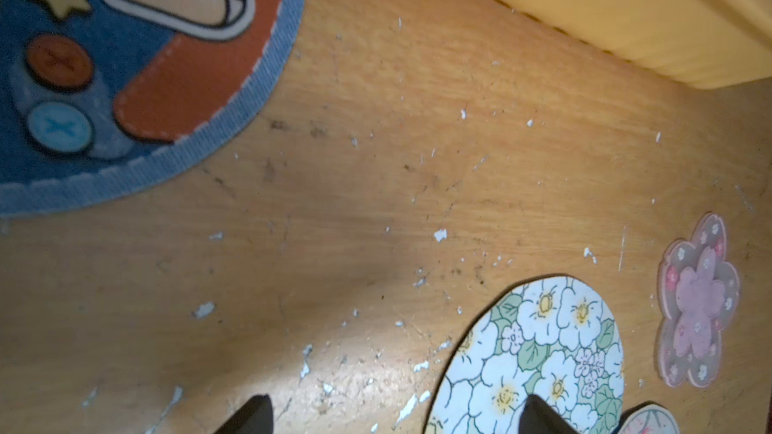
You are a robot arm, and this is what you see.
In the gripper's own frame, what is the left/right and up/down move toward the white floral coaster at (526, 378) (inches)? right: 3.5 in, then down: 2.5 in
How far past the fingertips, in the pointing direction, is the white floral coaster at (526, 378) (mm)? roughly 62 mm
